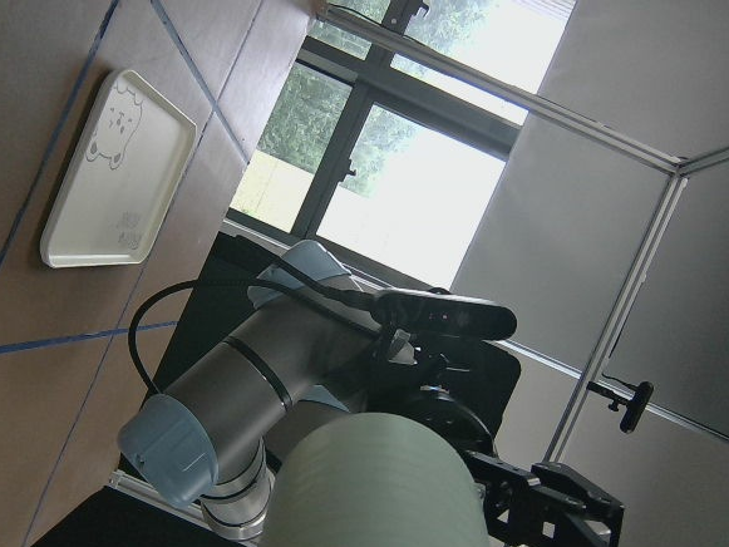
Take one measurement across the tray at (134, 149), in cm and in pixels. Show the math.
Real span ≈ 22.1 cm
Opposite edges: (88, 264), (158, 91)
Span in the image = √((158 − 88)² + (264 − 91)²) = 187 px
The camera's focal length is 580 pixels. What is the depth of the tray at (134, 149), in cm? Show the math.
Depth = focal length × real span ÷ span in the image = 580 × 22.1 ÷ 187 = 68.5 cm
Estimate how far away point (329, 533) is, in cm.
12.9
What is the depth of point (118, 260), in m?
0.790
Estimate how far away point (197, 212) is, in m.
1.098
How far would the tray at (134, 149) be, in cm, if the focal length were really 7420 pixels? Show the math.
Depth = focal length × real span ÷ span in the image = 7420 × 22.1 ÷ 187 = 876.9 cm
